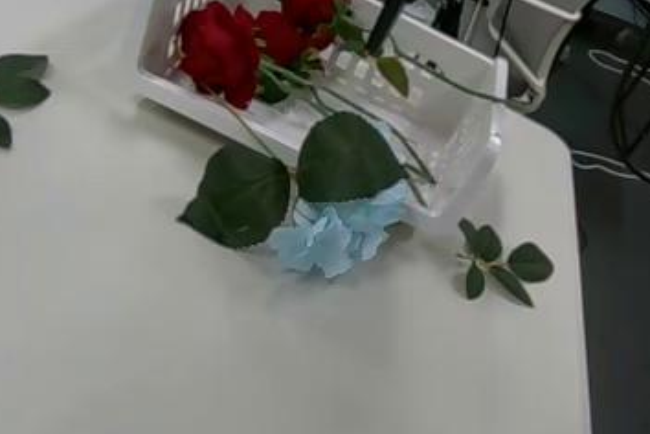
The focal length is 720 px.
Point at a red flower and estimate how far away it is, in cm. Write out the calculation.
Position in the image: (213, 50)
Endpoints: (182, 49), (259, 59)
Size in pixels = √((259 - 182)² + (59 - 49)²) = 78 px
Physical size ≈ 7.5 cm
Depth = focal length × physical size / size in pixels = 720 × 7.5 / 78 = 69.2 cm
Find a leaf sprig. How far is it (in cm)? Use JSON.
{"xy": [483, 254], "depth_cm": 75.1}
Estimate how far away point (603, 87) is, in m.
3.681
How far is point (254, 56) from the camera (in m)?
0.720
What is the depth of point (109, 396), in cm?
46.6
